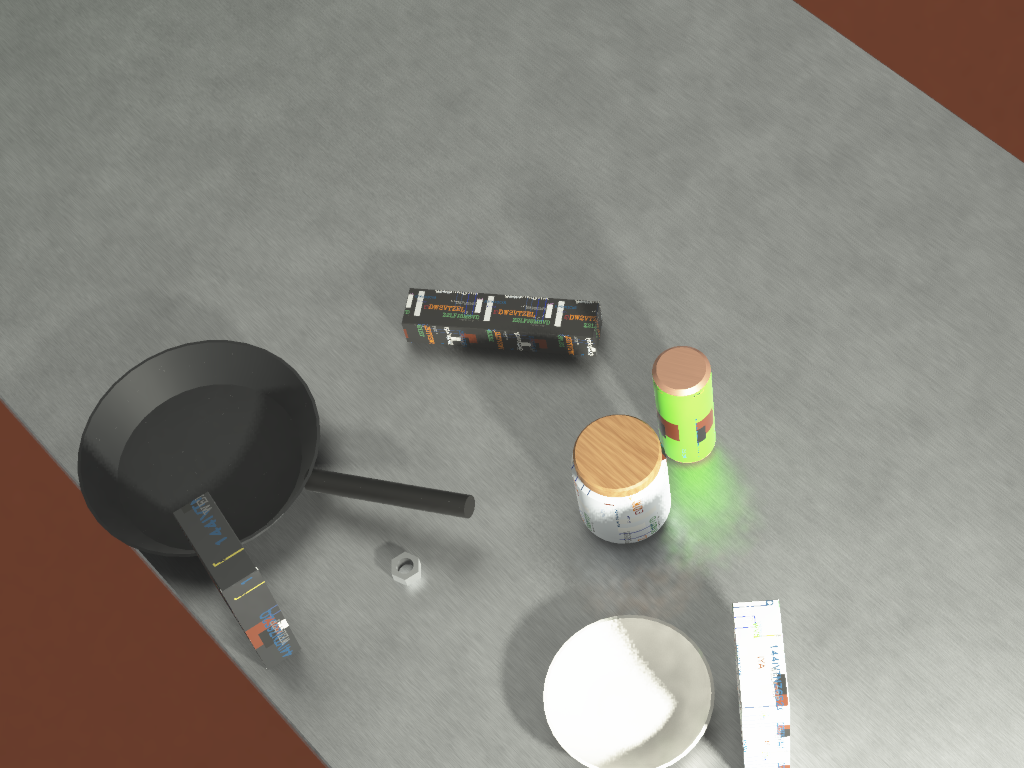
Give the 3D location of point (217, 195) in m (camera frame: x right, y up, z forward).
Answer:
(-0.317, 0.203, 2.081)

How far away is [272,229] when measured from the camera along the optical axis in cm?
204.8

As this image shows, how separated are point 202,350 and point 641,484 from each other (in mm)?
490

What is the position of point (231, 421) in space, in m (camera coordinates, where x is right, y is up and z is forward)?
(-0.280, -0.037, 1.925)

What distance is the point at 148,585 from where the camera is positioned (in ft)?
8.87

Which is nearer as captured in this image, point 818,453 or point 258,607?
point 258,607

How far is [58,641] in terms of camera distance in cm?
267.4

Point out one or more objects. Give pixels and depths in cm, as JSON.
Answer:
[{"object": "box", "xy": [762, 684], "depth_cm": 154.0}]

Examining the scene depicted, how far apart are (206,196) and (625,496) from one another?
24.97 inches

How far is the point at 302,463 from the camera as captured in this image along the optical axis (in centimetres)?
188.5

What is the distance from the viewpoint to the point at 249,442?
75.20 inches

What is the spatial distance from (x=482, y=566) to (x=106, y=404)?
0.41 meters

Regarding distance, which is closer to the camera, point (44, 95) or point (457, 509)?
point (457, 509)

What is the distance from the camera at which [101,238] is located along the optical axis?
2.07 meters

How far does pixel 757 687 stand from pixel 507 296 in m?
0.54

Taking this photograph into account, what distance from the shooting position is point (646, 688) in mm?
1726

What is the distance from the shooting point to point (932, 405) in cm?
184.2

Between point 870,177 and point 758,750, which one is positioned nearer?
point 758,750
